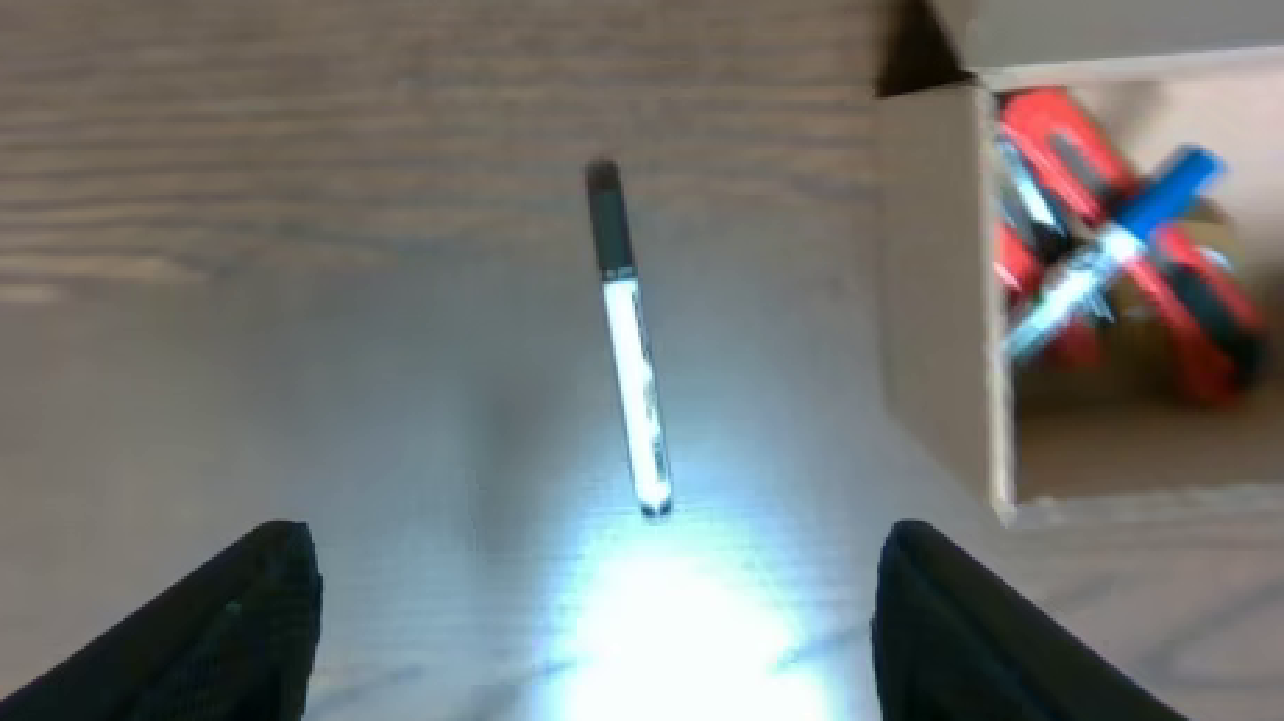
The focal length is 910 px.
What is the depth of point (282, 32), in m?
0.38
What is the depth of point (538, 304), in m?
0.39
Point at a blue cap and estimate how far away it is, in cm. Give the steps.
Pixel: (1154, 207)
Opposite edges: (1131, 231), (1210, 153)
Apparent size = √((1210 - 1131)² + (231 - 153)²) = 111 px
True size ≈ 3.9 cm
Distance = focal length · true size / apparent size = 910 · 3.9 / 111 = 32.0 cm
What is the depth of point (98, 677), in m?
0.06
